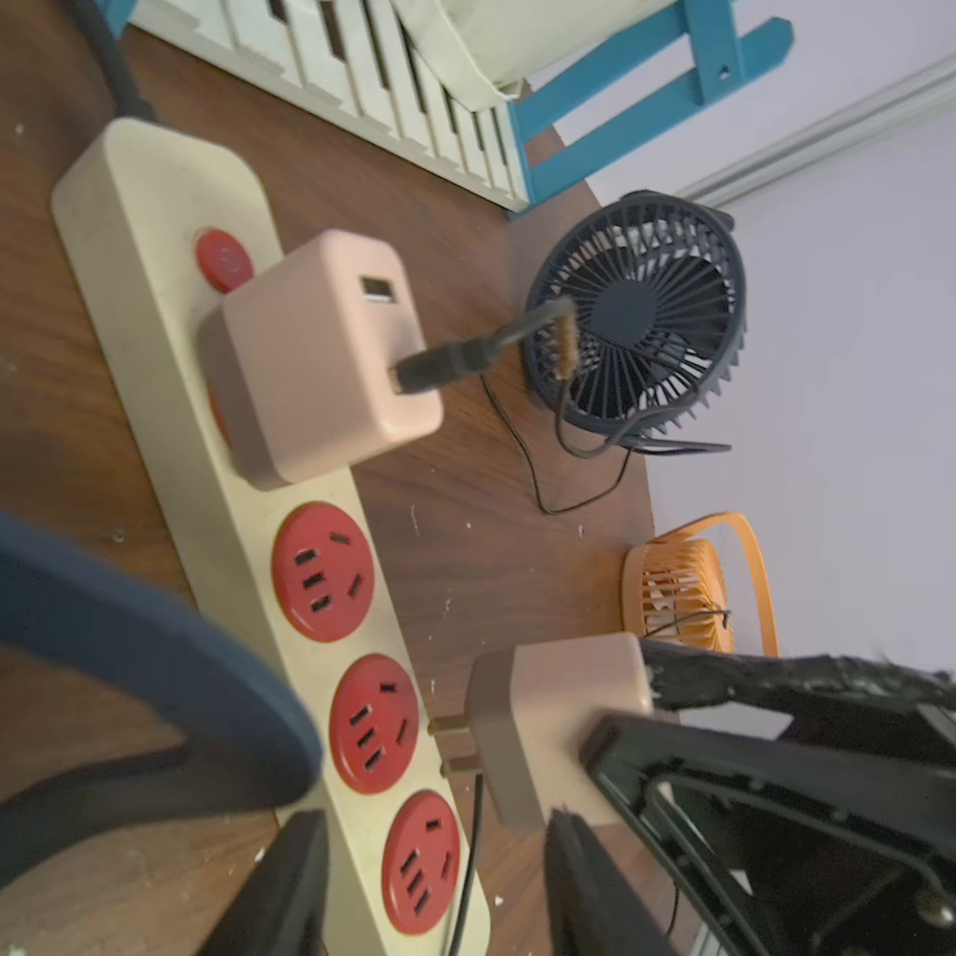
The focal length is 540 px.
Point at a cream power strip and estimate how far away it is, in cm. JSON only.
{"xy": [153, 187], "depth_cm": 13.2}
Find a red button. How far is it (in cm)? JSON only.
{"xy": [221, 253], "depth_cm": 14.3}
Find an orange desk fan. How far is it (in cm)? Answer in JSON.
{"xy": [673, 572], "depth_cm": 44.2}
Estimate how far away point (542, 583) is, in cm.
34.5
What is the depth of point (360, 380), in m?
0.114
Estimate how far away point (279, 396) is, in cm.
12.5
